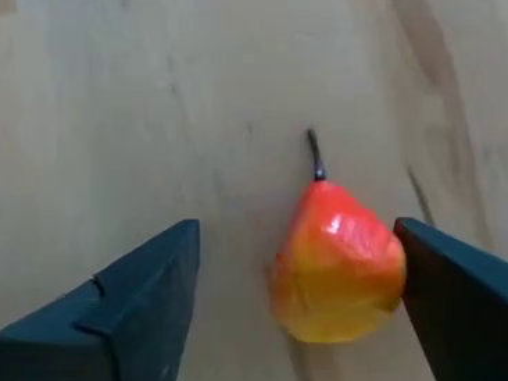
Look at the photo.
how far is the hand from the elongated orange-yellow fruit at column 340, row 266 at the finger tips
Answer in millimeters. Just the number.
20
